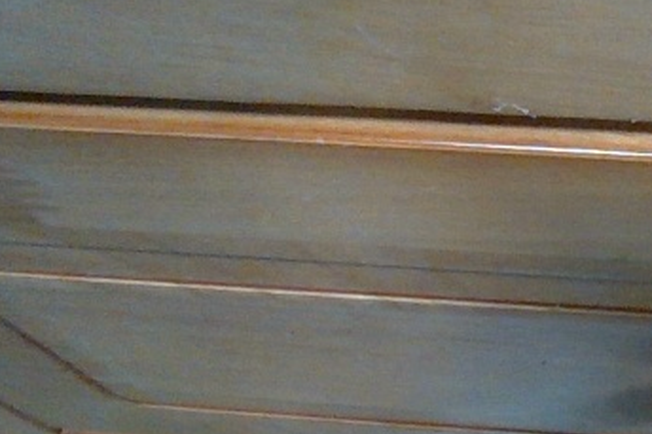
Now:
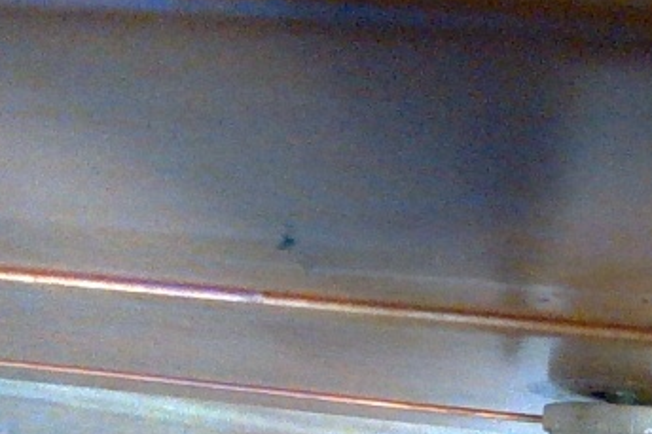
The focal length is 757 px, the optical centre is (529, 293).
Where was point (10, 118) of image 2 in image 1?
out of view
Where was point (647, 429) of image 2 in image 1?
moved
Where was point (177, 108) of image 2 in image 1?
out of view
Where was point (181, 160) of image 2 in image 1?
out of view
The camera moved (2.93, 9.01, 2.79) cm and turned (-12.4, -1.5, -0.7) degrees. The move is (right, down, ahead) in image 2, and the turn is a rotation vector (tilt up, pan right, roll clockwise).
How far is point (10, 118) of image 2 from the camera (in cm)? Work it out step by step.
Same point in image 1: out of view, so can't triangulate
Depth ≈ 6.5 cm
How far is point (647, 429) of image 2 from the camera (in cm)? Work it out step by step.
Same point in image 1: it moved, so can't triangulate
Depth ≈ 8.5 cm
